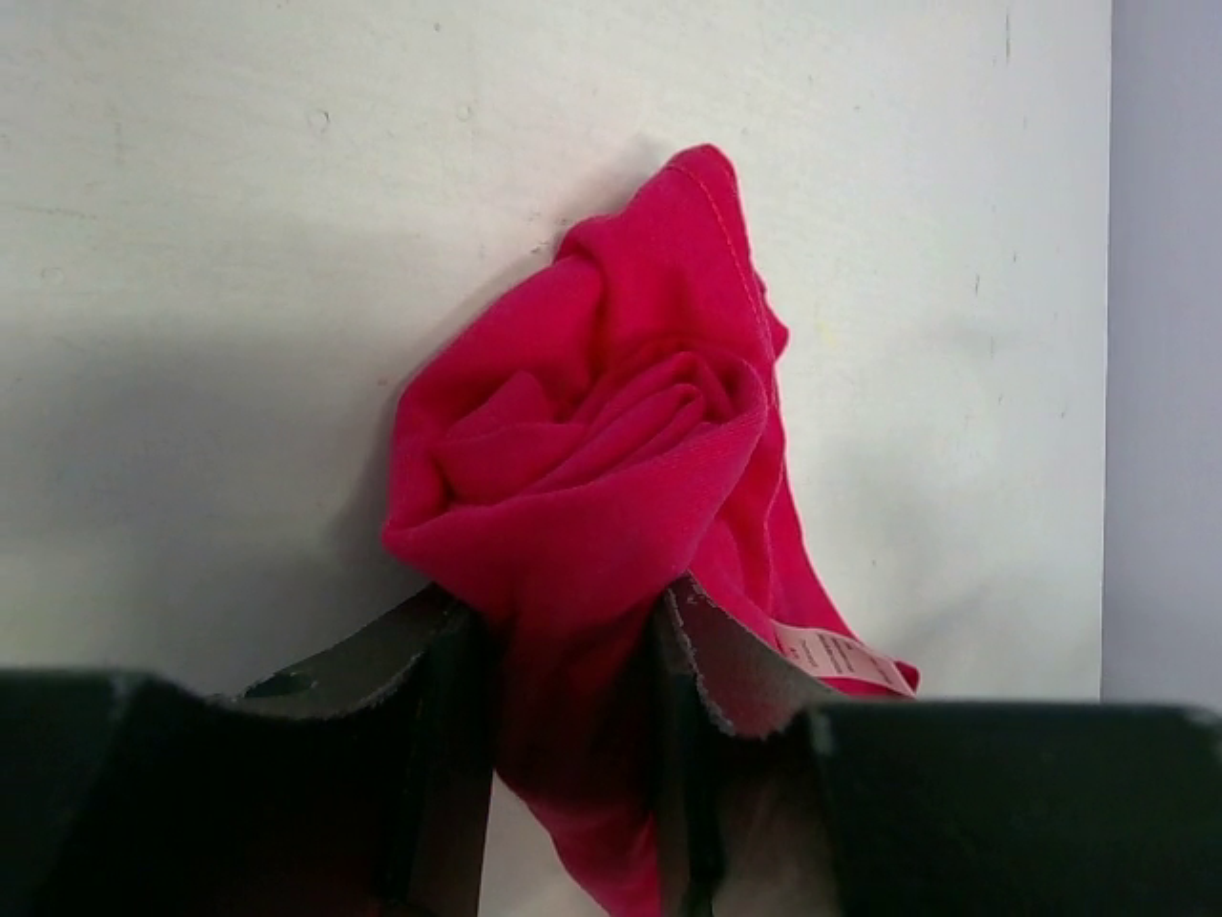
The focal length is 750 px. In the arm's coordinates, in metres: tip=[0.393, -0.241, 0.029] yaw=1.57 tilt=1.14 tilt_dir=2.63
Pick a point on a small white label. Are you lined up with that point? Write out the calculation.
Small white label: pixel (825, 654)
Going straight down, the gripper lands at: (524, 547)
Error right in the picture ~ 0.093 m
Error up in the picture ~ -0.033 m
Picture right, in the arm's axes = (cos(yaw), sin(yaw)) = (cos(1.57), sin(1.57)) = (0.001, 1.000)
Picture up, in the arm's axes = (-sin(yaw), cos(yaw)) = (-1.000, 0.001)
Move = error right * picture right + error up * picture up = 0.093 * (0.001, 1.000) + (-0.033) * (-1.000, 0.001) = (0.033, 0.093) m
Target = tip + move = (0.393, -0.241) + (0.033, 0.093) = (0.426, -0.148) m
Length of the move = sqrt(0.033**2 + 0.093**2) = 0.099 m
Lined up (within 0.02 m)? 0.099 >= 0.02, so no
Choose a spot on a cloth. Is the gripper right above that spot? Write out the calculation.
Cloth: pixel (587, 449)
Going straight down, the gripper lands at: (524, 547)
Error right in the picture ~ -0.009 m, ignoring height (the point only appears right of the landing spot because of the viewpoint)
Error up in the picture ~ 0.020 m
Picture right, in the arm's axes = (cos(yaw), sin(yaw)) = (cos(1.57), sin(1.57)) = (0.001, 1.000)
Picture up, in the arm's axes = (-sin(yaw), cos(yaw)) = (-1.000, 0.001)
Move = error right * picture right + error up * picture up = -0.009 * (0.001, 1.000) + 0.020 * (-1.000, 0.001) = (-0.020, -0.009) m
Target = tip + move = (0.393, -0.241) + (-0.020, -0.009) = (0.373, -0.250) m
Length of the move = sqrt((-0.020)**2 + (-0.009)**2) = 0.022 m
Lined up (within 0.02 m)? 0.022 >= 0.02, so no
